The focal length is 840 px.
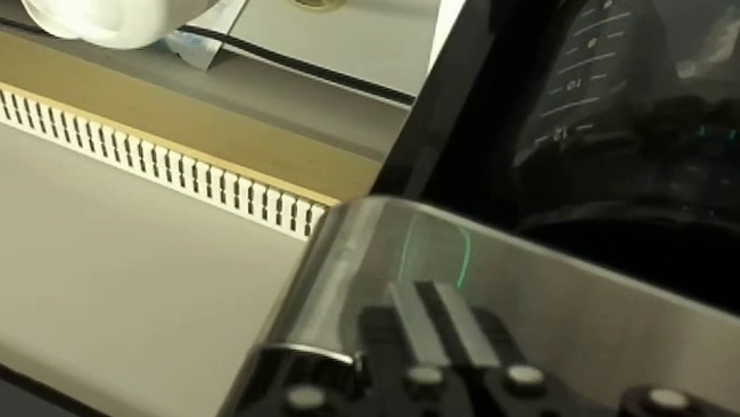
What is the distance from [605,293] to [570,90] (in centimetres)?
10.0

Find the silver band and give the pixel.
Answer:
(682, 354)

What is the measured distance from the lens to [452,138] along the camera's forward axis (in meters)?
0.270

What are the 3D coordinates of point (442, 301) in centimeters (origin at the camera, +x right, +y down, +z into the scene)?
(1.4, 1.8, 16.2)

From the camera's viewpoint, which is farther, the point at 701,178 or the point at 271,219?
the point at 271,219

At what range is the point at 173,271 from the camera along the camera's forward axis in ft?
2.132

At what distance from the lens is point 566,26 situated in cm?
29.9

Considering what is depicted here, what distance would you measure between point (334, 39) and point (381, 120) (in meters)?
0.078

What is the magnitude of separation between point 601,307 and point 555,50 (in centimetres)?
13.1

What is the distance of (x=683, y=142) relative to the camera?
24.3 centimetres

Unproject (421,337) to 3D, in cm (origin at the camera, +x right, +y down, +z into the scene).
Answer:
(0.9, 2.3, 14.7)

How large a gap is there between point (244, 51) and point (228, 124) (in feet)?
0.287

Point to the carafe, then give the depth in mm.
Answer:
(728, 103), 248 mm

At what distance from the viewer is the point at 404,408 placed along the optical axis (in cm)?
12.2

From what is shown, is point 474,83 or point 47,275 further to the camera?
point 47,275

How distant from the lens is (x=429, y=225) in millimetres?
198

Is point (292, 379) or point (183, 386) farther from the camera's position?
point (183, 386)

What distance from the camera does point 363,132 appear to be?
703mm

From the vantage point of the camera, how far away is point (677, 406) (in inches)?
4.91
